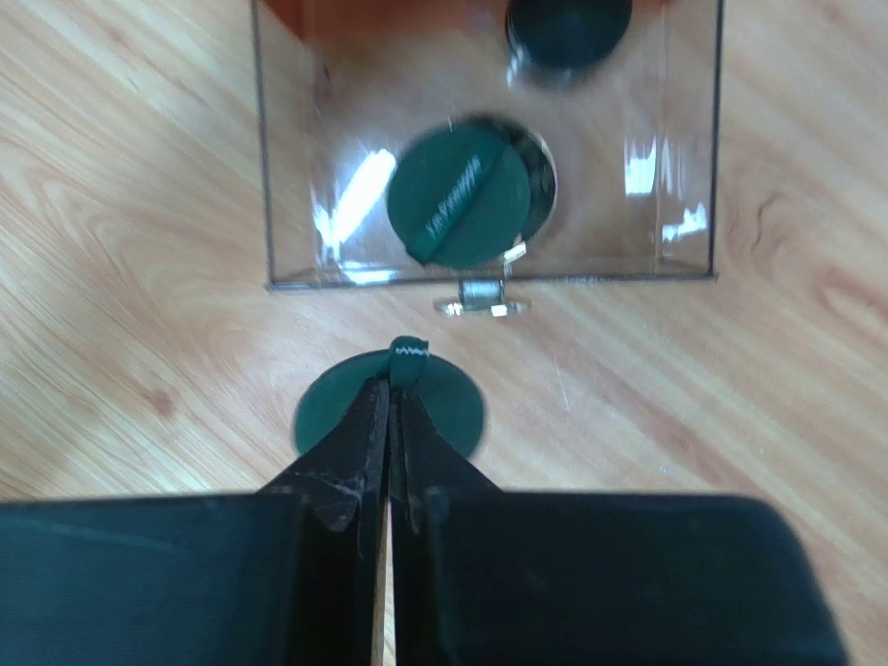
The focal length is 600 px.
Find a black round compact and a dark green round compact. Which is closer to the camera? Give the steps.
Black round compact: at (564, 30), depth ≈ 23.9 cm
Dark green round compact: at (470, 195), depth ≈ 21.1 cm
Depths: 21.1 < 23.9
Answer: dark green round compact
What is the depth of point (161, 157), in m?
0.290
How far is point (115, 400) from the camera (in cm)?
31.2
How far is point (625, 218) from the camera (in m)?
0.266
